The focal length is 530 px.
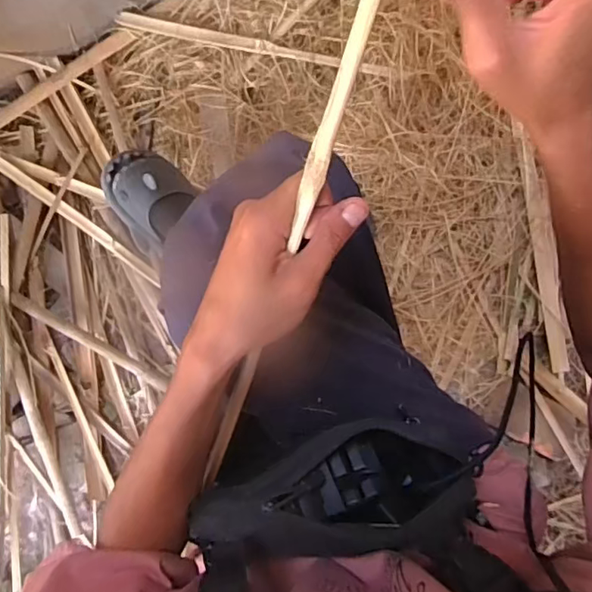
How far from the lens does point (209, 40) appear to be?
3.250 feet

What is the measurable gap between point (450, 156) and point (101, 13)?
676 millimetres

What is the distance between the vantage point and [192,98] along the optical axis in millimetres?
1001

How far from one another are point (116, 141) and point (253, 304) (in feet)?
2.659

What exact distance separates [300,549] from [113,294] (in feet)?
2.370

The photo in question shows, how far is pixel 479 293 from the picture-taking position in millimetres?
925

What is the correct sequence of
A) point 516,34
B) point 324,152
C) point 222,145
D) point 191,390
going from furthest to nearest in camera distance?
point 222,145
point 191,390
point 324,152
point 516,34

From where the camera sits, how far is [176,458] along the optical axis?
402mm

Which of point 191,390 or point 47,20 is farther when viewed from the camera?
point 47,20

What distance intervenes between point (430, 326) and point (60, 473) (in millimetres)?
713

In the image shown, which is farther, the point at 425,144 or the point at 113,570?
the point at 425,144

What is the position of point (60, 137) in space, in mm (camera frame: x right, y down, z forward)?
(-446, -300, 1011)

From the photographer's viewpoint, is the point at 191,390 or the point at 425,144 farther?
the point at 425,144

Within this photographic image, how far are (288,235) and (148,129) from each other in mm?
792

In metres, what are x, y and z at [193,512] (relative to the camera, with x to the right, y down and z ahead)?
(-0.085, 0.179, 0.443)

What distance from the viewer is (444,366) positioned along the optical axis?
947 millimetres

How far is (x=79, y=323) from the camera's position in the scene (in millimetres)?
992

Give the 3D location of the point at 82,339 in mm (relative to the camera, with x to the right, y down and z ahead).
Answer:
(-395, 80, 986)

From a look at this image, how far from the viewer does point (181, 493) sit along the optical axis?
0.430 meters

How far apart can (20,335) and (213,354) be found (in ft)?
2.471

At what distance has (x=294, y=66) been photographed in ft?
3.159

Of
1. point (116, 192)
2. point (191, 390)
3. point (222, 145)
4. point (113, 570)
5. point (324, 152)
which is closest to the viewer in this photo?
point (324, 152)

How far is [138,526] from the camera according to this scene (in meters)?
0.429
